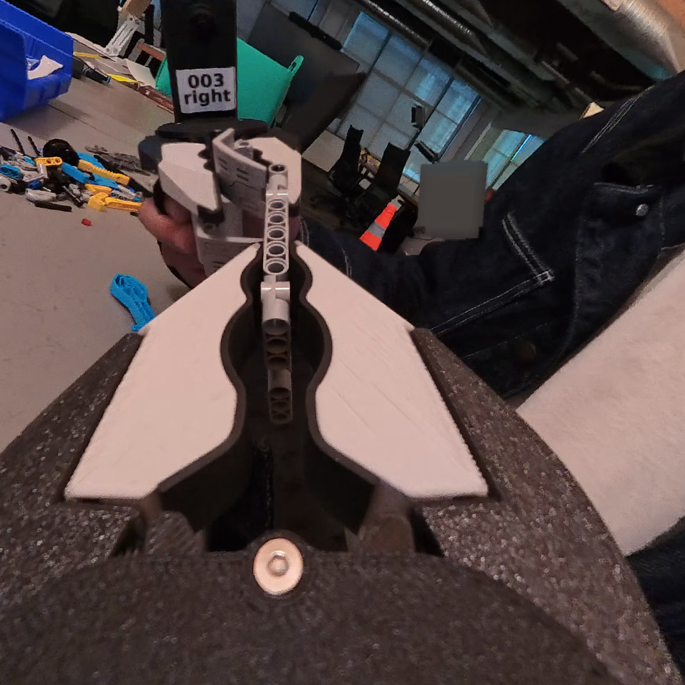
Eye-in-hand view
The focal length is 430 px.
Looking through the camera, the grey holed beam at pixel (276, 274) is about 11.7 centimetres away.
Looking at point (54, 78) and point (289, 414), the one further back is point (54, 78).
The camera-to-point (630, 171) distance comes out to 32.6 centimetres.
